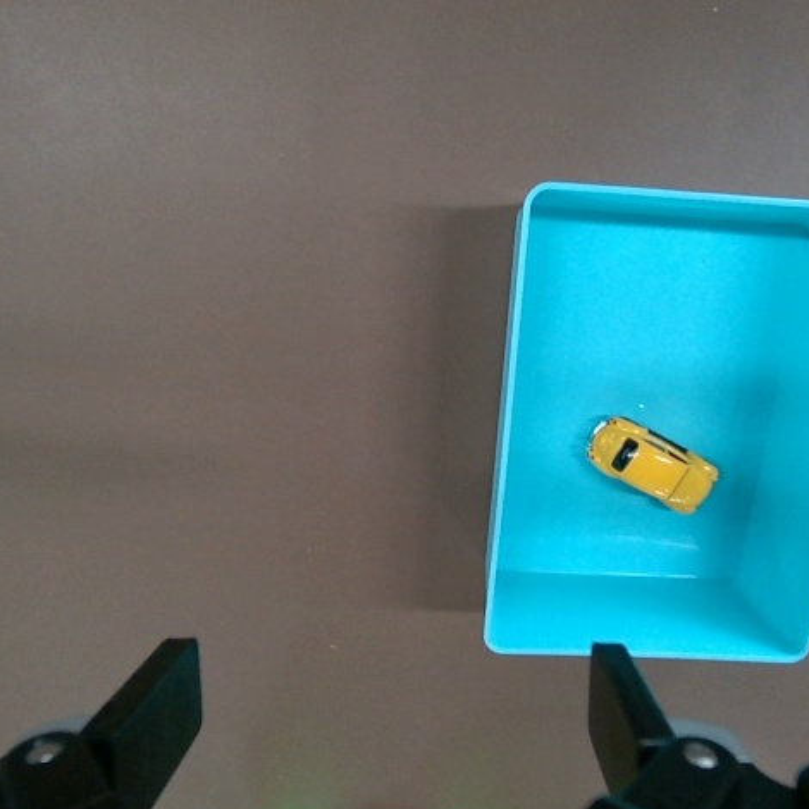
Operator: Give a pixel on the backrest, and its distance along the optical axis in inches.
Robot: No backrest in view.
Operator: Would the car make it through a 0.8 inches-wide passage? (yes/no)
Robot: No.
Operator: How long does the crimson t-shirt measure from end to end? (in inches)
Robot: Not in frame.
